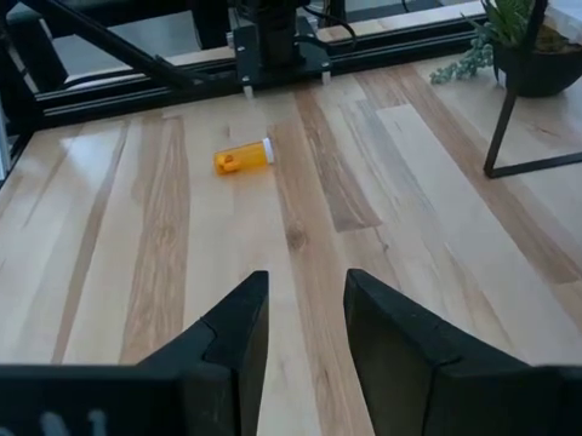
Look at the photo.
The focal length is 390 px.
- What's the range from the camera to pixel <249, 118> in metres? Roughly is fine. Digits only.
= 0.50
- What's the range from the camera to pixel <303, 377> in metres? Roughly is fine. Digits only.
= 0.26
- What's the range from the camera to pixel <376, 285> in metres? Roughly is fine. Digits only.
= 0.10
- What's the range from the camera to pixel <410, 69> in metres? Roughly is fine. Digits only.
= 0.54
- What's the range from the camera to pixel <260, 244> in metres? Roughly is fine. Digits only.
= 0.34
